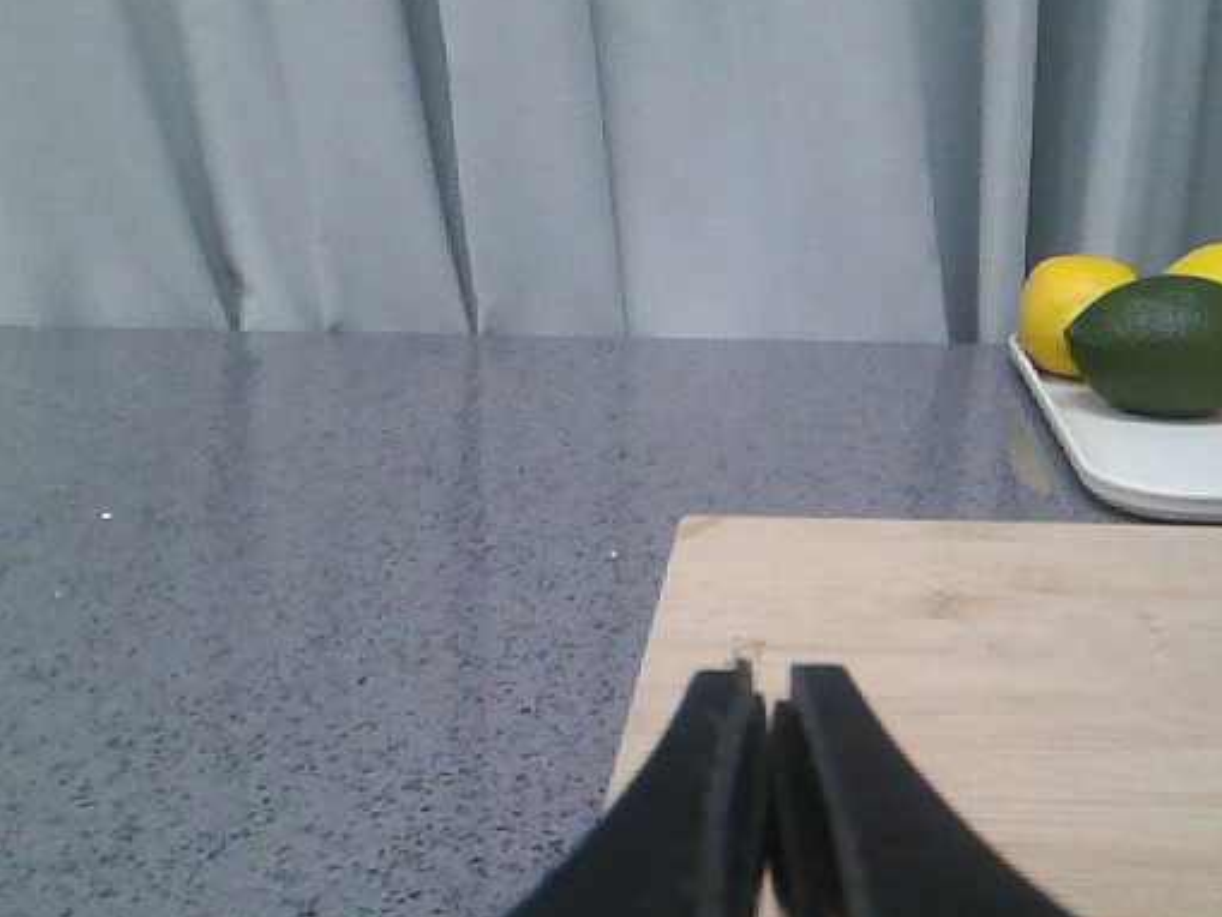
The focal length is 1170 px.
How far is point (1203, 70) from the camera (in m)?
0.696
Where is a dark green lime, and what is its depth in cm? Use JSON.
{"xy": [1167, 344], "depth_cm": 51.3}
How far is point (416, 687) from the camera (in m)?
0.319
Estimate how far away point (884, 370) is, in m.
0.633
